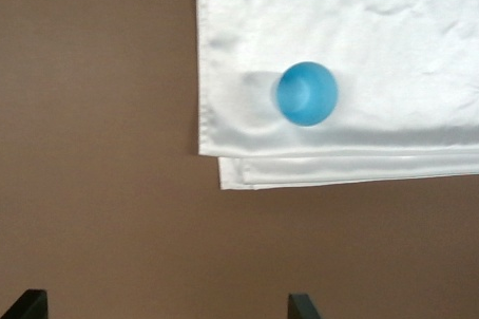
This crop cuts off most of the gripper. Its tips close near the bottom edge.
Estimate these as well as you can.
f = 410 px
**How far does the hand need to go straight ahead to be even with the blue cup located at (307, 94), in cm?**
About 31.9 cm, forward only.

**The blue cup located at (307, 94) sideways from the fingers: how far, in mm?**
It's 141 mm to the right.

